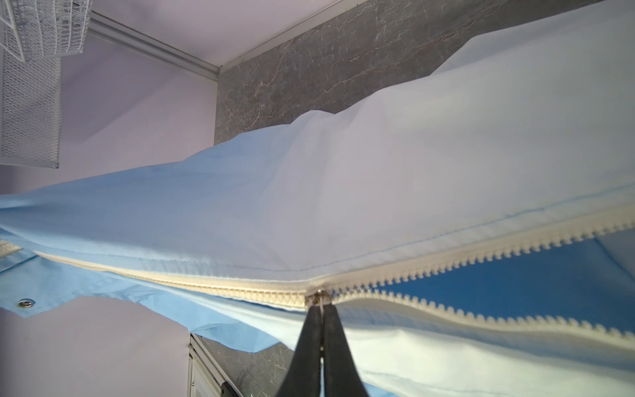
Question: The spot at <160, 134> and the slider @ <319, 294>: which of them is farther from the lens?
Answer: The farther one is the spot at <160, 134>.

